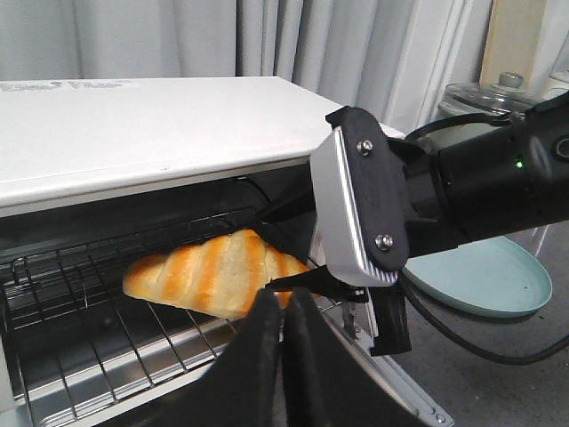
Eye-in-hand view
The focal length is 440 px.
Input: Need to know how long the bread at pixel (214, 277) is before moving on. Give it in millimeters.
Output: about 123 mm
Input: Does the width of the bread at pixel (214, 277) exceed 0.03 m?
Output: yes
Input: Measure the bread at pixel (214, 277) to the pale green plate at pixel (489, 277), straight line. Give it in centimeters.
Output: about 38.1 cm
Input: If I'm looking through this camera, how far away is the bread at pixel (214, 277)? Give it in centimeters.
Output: about 33.4 cm
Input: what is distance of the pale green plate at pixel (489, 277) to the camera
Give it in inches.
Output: about 21.8 in
